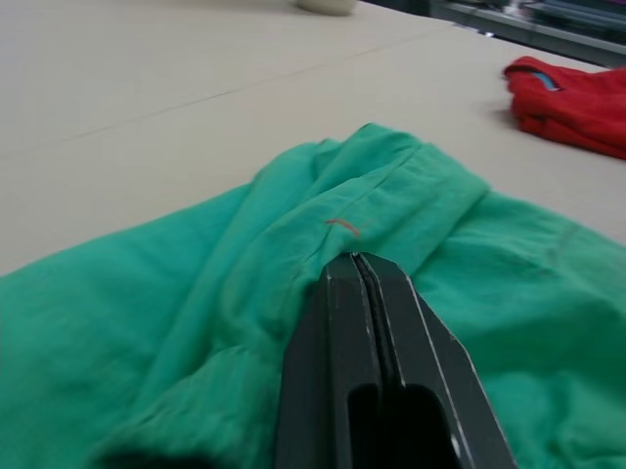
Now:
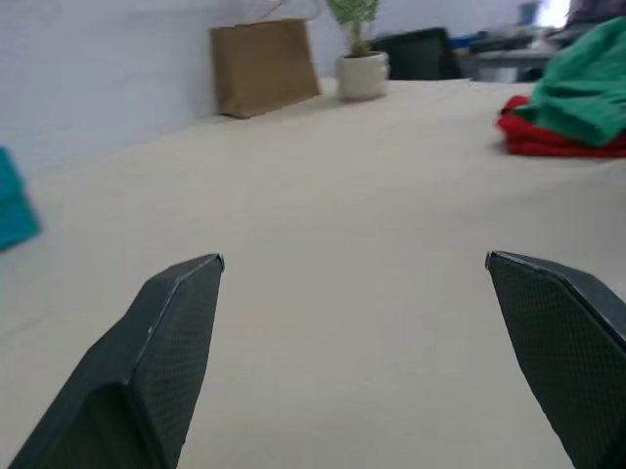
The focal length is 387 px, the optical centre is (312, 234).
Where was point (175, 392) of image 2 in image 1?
on the gripper
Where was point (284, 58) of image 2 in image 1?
out of view
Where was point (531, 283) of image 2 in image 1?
on the gripper
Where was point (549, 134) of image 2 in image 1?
[584, 111]
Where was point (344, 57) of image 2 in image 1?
out of view
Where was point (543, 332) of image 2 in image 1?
on the gripper
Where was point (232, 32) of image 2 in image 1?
out of view
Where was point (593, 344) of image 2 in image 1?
on the gripper
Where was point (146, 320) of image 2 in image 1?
on the gripper
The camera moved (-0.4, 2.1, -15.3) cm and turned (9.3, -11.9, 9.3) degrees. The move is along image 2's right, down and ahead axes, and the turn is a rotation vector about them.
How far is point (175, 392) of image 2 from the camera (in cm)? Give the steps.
In image 1: it moves with the camera, so can't triangulate
Depth ≈ 6.7 cm
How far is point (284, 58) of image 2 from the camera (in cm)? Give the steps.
In image 1: out of view, so can't triangulate
Depth ≈ 75.0 cm
